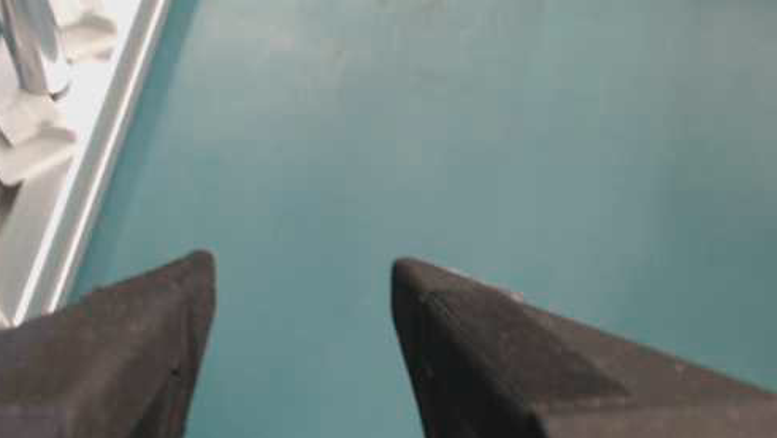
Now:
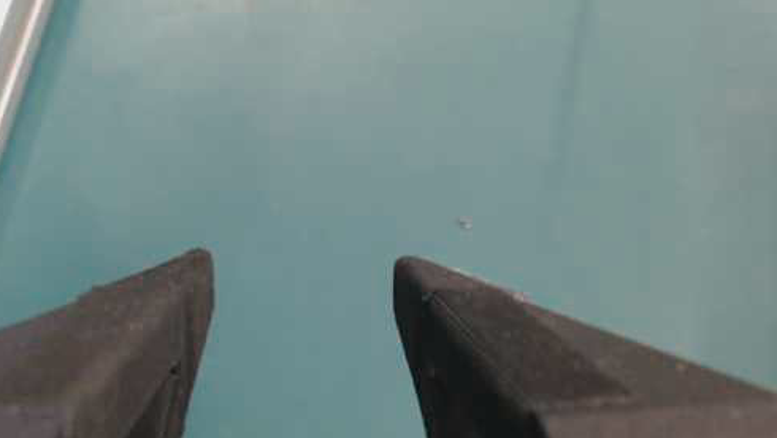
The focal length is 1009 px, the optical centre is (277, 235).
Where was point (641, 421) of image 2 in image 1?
on the gripper
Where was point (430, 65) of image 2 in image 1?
[527, 158]
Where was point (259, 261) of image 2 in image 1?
[350, 358]
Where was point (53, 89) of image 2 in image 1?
[142, 168]
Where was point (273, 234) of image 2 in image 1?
[365, 330]
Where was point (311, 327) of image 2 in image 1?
[403, 431]
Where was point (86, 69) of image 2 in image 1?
[176, 147]
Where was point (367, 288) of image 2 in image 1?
hidden
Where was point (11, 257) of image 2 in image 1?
hidden
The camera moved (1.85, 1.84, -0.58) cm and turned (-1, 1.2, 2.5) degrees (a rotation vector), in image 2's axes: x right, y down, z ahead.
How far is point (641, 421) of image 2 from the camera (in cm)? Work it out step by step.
In image 1: it moves with the camera, so can't triangulate
Estimated depth ≈ 7.7 cm
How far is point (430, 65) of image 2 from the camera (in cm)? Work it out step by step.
In image 1: (527, 158)
Lens distortion: small
Without the rotation = (527, 158) rotated by (1, -1.2, -2.5) degrees = (501, 130)
Disparity in x = 501 − 430 = 71 px
Pixels from centre = 501 − 277 = 224 px
Depth = (focal length × move right − pixels from centre × move ahead) / disparity = (1009 × 1.85 − 224 × (-0.58)) / 71 = (1866.65 − (-129.92)) / 71 = 1996.57 / 71 = 28.1 cm
